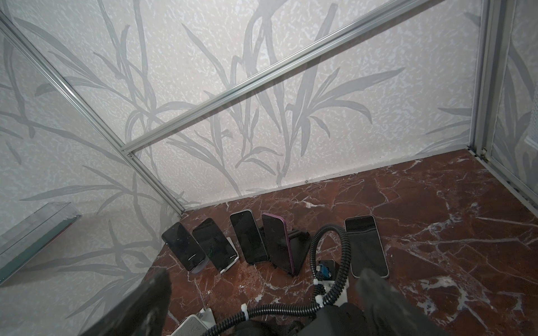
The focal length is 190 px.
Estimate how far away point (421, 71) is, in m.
0.48
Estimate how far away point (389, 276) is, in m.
0.39
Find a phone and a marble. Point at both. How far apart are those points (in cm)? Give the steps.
Phone: pixel (243, 222), depth: about 52.2 cm
Marble: pixel (458, 231), depth: about 38.7 cm
Offset in the image plane: about 45.3 cm
Depth offset = 52.2 - 38.7 = 13.5 cm
Straight-line distance = sqrt(offset in the image plane^2 + depth offset^2) = sqrt(45.3^2 + 13.5^2) = 47.3 cm
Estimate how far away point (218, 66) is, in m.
0.58
